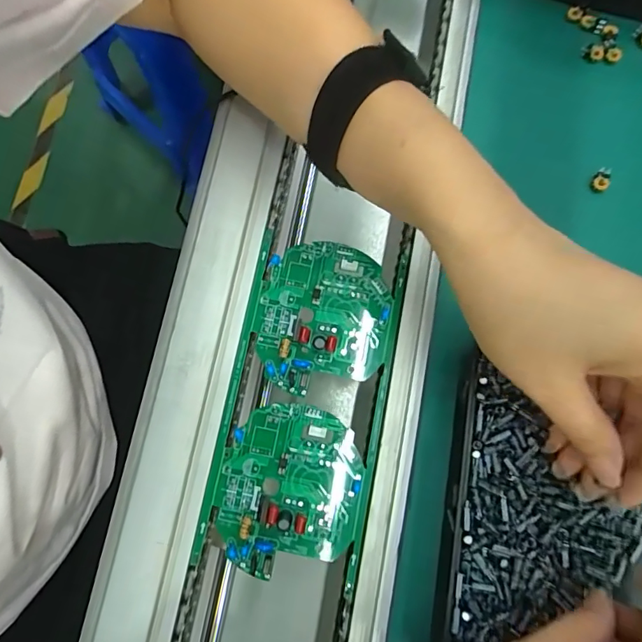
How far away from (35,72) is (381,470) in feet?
0.959

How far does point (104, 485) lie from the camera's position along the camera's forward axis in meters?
0.418

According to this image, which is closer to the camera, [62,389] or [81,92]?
[62,389]

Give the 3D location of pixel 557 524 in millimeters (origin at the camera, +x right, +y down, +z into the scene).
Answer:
(120, 103, 237)

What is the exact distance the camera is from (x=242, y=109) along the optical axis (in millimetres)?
313

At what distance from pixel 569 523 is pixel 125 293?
454 millimetres

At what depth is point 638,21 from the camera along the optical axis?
323mm

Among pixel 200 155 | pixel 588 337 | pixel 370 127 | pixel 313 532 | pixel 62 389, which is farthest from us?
pixel 200 155

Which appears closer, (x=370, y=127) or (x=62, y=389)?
(x=370, y=127)

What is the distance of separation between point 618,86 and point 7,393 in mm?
448

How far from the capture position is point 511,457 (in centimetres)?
25.5

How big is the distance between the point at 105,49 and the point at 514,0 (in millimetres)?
973

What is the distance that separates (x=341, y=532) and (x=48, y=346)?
0.215 metres

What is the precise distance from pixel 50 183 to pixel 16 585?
3.308ft

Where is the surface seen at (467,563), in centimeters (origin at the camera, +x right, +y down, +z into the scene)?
(7.7, 12.6, 24.4)

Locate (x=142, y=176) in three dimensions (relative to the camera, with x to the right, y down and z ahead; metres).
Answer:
(-0.436, -0.353, 1.142)

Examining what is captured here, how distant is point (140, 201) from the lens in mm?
1163

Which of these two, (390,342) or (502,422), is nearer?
(502,422)

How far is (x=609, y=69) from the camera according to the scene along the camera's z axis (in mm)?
322

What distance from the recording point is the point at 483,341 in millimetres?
203

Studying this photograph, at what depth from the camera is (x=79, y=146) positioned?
1.105 m

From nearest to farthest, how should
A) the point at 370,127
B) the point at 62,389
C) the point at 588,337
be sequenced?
the point at 588,337
the point at 370,127
the point at 62,389

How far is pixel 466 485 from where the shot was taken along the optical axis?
253 mm
